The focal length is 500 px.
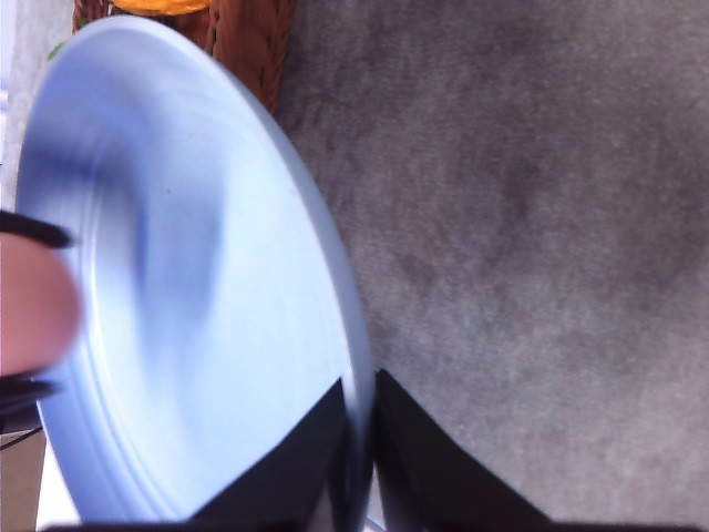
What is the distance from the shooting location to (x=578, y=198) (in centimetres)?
18.7

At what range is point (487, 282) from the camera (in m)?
0.211

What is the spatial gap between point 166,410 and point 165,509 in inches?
1.40

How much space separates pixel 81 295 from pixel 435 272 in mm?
155

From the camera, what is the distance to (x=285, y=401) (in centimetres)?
14.8

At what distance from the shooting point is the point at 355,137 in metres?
0.262

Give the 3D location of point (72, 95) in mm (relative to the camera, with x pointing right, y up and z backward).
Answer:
(-100, 58, -173)

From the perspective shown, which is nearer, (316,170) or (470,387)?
(470,387)

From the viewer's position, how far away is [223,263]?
0.547 feet

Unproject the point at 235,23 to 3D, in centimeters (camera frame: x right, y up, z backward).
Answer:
(-6.1, 11.5, -24.0)

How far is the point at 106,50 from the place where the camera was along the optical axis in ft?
0.478

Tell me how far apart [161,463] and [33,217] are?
0.113m

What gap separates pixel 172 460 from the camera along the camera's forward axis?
7.58 inches

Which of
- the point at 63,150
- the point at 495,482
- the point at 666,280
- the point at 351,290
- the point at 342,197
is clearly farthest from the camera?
the point at 342,197

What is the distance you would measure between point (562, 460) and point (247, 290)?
133mm

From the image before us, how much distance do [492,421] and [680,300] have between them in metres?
0.085

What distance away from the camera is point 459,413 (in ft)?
0.717

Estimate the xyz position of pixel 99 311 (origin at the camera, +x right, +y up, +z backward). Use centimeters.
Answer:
(-11.7, -2.1, -22.2)

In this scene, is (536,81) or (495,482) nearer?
(495,482)

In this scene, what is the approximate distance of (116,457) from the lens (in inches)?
8.14

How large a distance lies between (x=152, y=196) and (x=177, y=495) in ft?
0.367

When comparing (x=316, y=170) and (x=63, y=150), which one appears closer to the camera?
(x=63, y=150)

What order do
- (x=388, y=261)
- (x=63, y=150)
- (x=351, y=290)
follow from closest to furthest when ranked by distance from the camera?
(x=351, y=290) < (x=63, y=150) < (x=388, y=261)
